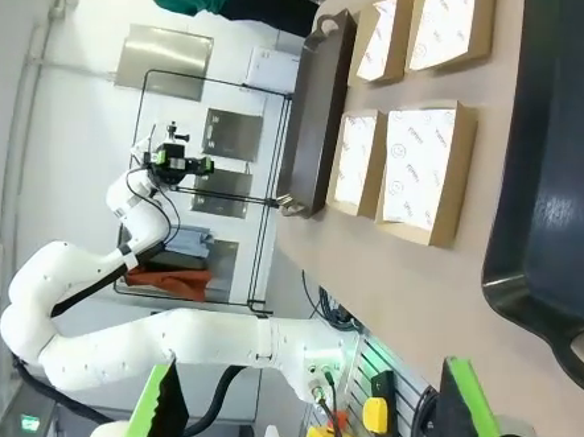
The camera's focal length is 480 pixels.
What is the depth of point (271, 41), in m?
4.248
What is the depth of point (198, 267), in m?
4.258
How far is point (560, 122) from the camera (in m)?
0.325
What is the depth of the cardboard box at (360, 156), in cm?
67.8
